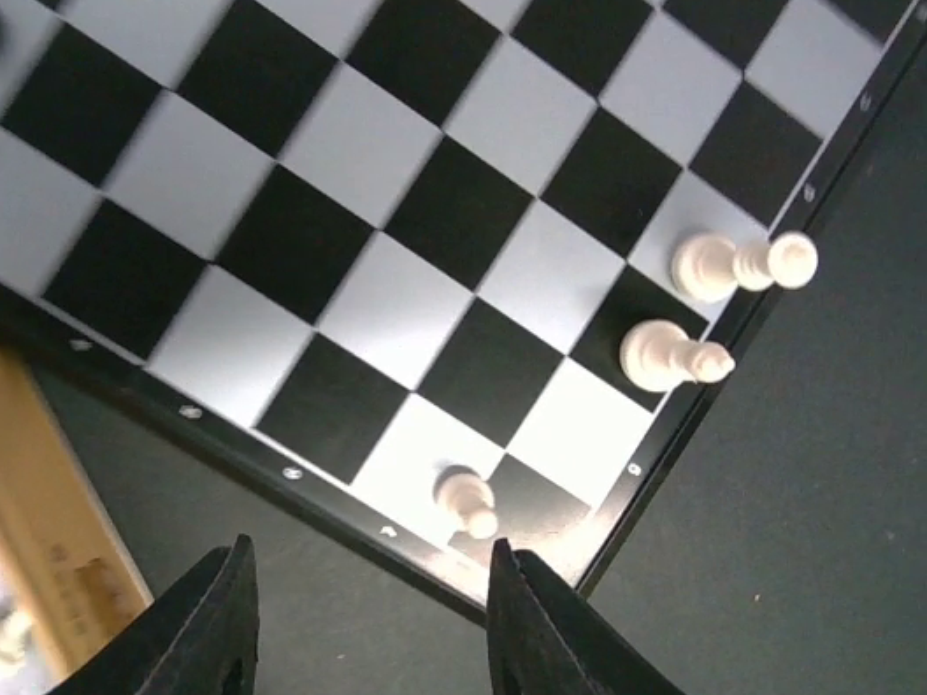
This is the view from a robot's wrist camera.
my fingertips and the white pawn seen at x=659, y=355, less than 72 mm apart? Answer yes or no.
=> no
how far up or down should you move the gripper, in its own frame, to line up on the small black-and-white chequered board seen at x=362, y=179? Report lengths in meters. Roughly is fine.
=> up 0.03 m
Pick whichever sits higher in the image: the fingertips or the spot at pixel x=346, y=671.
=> the fingertips
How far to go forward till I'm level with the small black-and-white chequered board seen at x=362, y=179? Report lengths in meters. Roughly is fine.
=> 0.11 m
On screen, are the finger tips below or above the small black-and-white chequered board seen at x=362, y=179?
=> below
